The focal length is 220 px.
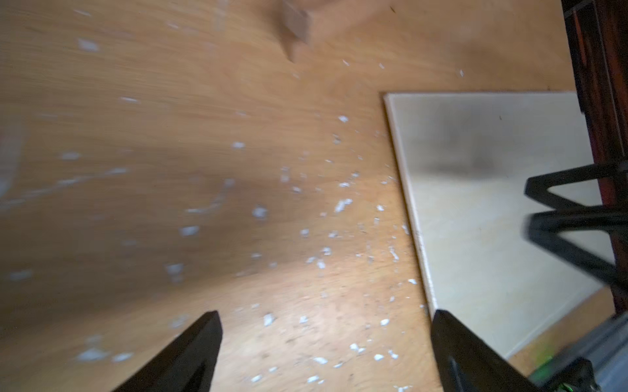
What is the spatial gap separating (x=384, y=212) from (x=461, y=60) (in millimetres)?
242

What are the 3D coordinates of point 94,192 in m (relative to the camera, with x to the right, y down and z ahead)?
(-0.143, -0.003, 0.138)

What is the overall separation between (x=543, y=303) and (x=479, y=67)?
13.10 inches

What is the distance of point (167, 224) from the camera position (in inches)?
5.96

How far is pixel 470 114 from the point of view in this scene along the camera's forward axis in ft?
0.954

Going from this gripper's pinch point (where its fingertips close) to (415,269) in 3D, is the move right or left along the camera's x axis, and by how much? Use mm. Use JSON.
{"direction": "right", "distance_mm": 99}

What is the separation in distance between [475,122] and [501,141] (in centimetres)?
5.7

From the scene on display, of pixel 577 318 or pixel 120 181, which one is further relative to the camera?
pixel 577 318

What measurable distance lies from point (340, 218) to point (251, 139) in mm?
101

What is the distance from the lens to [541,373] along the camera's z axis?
0.303 m

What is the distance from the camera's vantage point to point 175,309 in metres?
0.149

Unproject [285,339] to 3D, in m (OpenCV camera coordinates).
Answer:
(-0.029, 0.105, 0.175)

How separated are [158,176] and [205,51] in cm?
9.9

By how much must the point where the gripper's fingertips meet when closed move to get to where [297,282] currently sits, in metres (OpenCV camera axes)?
(-0.020, 0.015, 0.088)

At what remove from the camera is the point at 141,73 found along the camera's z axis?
0.504 feet

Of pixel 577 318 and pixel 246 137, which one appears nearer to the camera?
pixel 246 137

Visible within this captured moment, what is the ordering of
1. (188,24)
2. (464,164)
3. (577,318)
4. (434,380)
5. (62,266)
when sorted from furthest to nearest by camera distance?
(577,318) → (464,164) → (434,380) → (188,24) → (62,266)

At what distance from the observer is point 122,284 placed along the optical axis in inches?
5.47

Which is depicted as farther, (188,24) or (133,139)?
(188,24)

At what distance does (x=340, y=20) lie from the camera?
0.168 m

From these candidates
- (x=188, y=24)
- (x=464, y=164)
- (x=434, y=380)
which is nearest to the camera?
(x=188, y=24)

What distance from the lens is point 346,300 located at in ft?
0.655

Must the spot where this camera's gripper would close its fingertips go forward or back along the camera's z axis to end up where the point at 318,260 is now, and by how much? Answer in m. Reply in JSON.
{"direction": "forward", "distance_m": 0.098}

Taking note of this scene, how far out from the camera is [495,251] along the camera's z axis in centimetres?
28.3

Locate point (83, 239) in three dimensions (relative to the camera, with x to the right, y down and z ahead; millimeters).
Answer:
(-145, 24, 134)

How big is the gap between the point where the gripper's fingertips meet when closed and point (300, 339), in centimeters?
10.4

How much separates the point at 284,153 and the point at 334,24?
9.9cm
